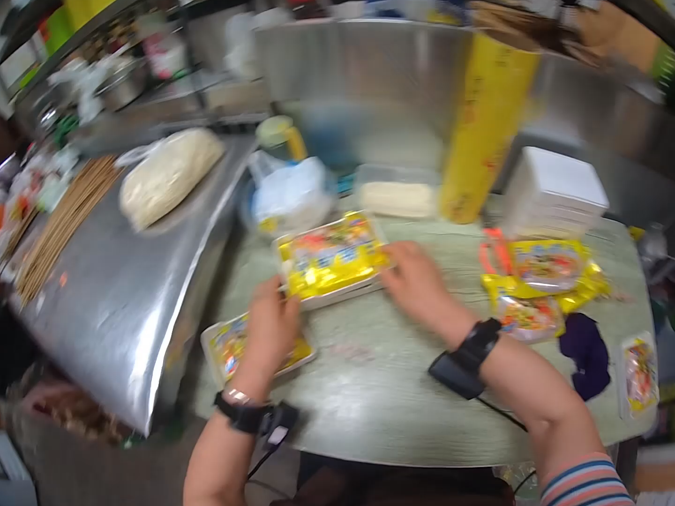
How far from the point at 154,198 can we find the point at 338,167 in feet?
1.22

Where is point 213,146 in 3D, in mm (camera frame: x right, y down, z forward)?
(-244, -206, 502)

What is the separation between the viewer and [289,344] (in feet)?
1.12

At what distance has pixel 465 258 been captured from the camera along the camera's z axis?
499 mm

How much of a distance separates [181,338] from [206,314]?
110mm

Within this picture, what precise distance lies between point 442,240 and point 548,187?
22.8cm

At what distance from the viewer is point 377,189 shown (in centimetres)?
56.5

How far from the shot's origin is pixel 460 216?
20.23 inches

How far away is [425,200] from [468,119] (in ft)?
0.69

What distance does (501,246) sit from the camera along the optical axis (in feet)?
1.59

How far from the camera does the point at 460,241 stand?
51.6 cm

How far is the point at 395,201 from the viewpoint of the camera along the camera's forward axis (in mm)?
558

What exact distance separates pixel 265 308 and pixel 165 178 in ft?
1.03

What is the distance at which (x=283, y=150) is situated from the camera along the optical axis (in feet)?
1.70

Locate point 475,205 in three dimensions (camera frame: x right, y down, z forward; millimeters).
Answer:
(255, -88, 488)

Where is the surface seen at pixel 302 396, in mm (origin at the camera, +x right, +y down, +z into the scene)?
(-57, 223, 408)

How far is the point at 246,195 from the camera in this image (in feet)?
1.65

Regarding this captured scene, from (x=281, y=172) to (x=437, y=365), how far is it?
0.38 m
